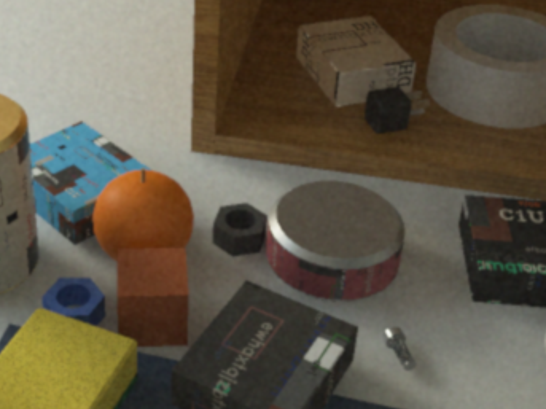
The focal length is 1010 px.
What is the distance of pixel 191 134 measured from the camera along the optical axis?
739 mm

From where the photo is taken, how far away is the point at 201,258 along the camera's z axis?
0.66 metres

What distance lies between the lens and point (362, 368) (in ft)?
1.95

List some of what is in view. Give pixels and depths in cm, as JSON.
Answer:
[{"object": "can", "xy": [335, 241], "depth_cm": 62.5}]

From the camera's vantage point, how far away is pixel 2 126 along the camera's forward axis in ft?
1.86

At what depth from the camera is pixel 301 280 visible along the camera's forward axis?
62.7 centimetres

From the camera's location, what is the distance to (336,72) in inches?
29.99

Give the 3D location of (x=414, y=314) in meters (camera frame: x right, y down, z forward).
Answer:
(0.085, 0.066, 0.631)

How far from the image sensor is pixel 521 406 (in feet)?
1.91

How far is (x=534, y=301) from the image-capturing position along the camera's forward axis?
2.100 ft
